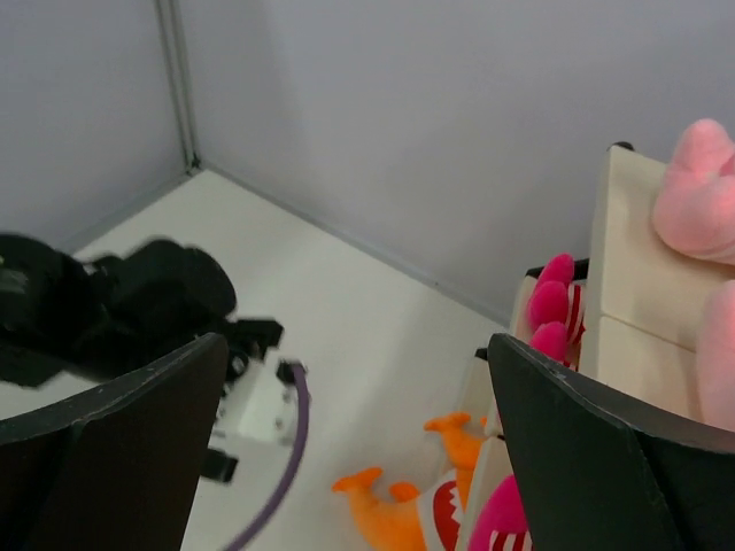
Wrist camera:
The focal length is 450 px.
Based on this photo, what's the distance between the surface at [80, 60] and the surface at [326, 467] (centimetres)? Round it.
73 centimetres
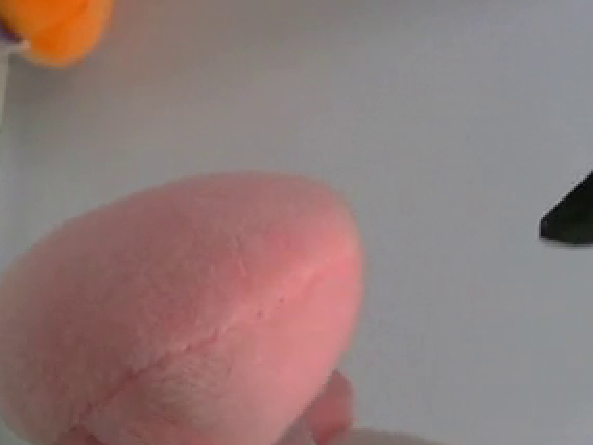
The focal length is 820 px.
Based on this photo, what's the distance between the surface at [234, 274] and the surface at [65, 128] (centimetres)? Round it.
63 centimetres
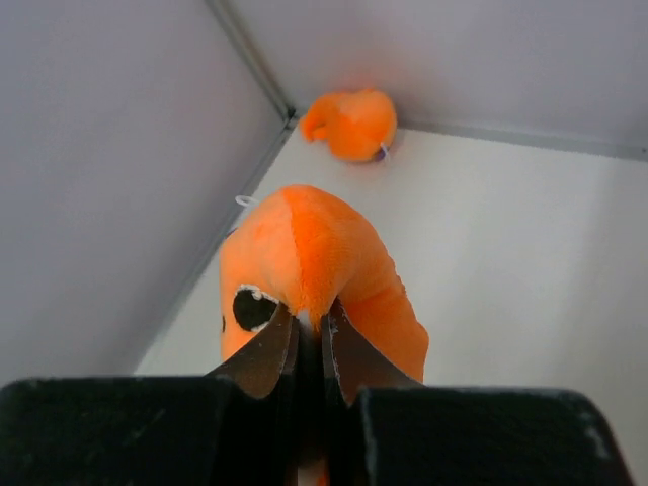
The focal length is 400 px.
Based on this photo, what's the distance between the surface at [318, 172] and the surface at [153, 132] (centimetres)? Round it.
28 centimetres
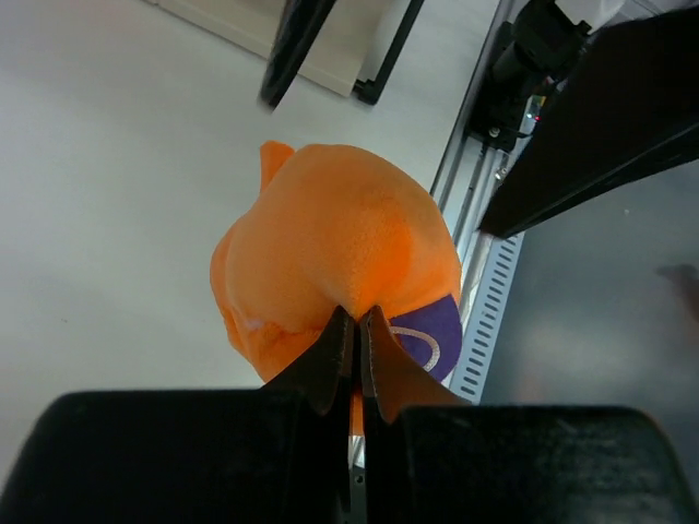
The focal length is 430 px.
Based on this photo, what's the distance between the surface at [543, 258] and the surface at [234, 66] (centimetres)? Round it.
43 centimetres
